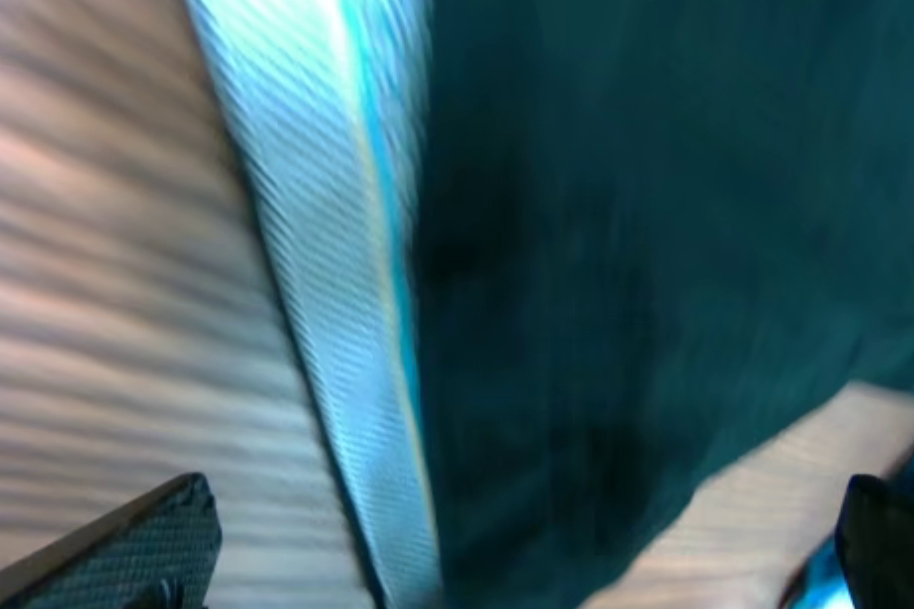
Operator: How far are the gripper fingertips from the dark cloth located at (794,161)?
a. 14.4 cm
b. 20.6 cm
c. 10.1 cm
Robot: a. 14.4 cm
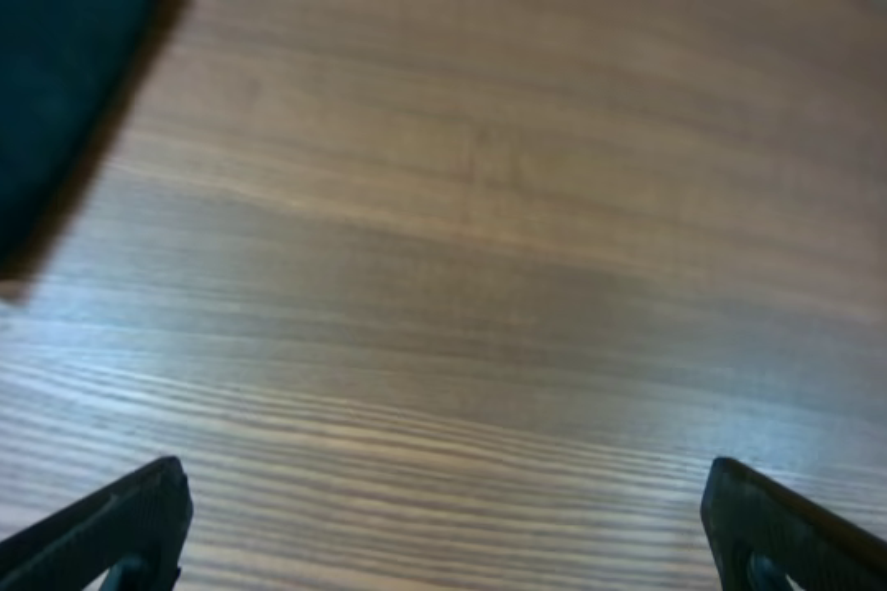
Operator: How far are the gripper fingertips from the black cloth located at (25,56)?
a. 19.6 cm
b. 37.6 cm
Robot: b. 37.6 cm
